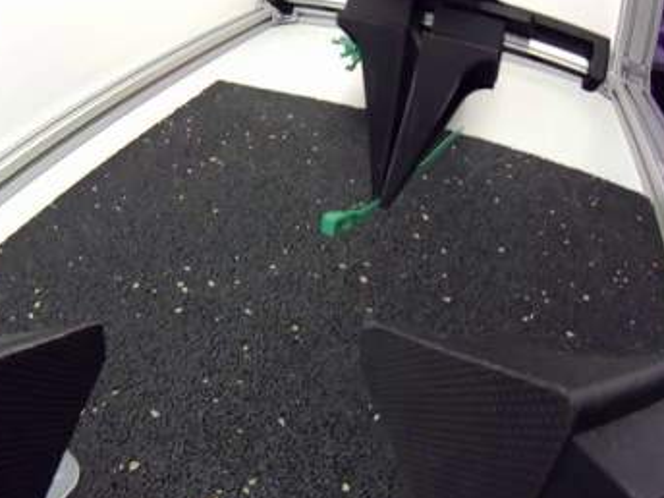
Q1. How far is pixel <572, 242> from me, looking through this camera? Measure in centimetres. Answer in a sentence.
A1. The range from the camera to pixel <572, 242> is 35.7 cm.

Q2. Compute the depth of pixel <379, 107> in camera coordinates. Measure in centimetres. Answer in a sentence.
A2. The range from the camera to pixel <379, 107> is 17.3 cm.

Q3. Please determine whether pixel <304, 385> is closer to the camera than pixel <20, 371>. Yes or no?
A3. No

Q4. What's the range from the camera to pixel <597, 302>? Measure in centimetres. Answer in a sentence.
A4. The camera is separated from pixel <597, 302> by 30.9 cm.

Q5. Tell me how far into the scene pixel <176, 14> sits, measured from the camera. Measure in centimetres. Answer in a sentence.
A5. From the viewpoint of this photo, pixel <176, 14> is 60.1 cm away.

Q6. Depth to pixel <350, 74>, please. Measure in centimetres. Answer in a sentence.
A6. The distance between the lens and pixel <350, 74> is 61.6 cm.

Q7. Judging from the image, how far is pixel <572, 242> from pixel <176, 14>? Measure in centimetres. Answer in a sentence.
A7. A string stretched from pixel <572, 242> to pixel <176, 14> would measure 64.3 cm.

Q8. How far do you reckon pixel <597, 302> is from pixel <304, 385>? Measure in centimetres. Answer in a sentence.
A8. The distance separating pixel <597, 302> and pixel <304, 385> is roughly 24.3 cm.

